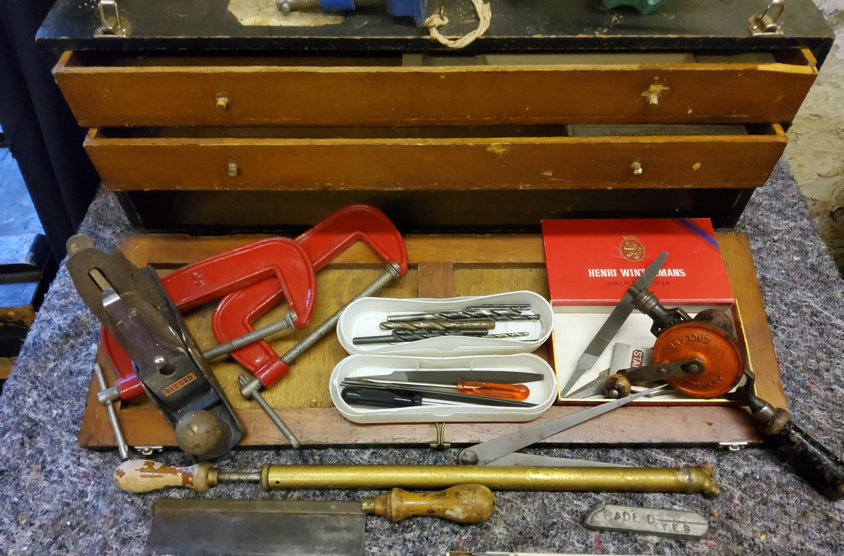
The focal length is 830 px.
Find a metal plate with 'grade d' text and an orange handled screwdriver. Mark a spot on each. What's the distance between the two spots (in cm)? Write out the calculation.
Metal plate with 'grade d' text: pixel (647, 521), depth: about 79.4 cm
Orange handled screwdriver: pixel (468, 388), depth: about 84.2 cm
Offset across the image: about 20.8 cm
Depth offset = 84.2 - 79.4 = 4.8 cm
Distance = sqrt(offset across the image^2 + depth offset^2) = sqrt(20.8^2 + 4.8^2) = 21.3 cm
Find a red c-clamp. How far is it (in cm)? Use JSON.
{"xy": [225, 283], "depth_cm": 88.8}
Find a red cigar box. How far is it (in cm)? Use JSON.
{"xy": [616, 269], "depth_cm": 90.2}
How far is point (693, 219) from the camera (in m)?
0.944
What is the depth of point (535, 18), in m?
0.787
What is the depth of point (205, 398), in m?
0.818
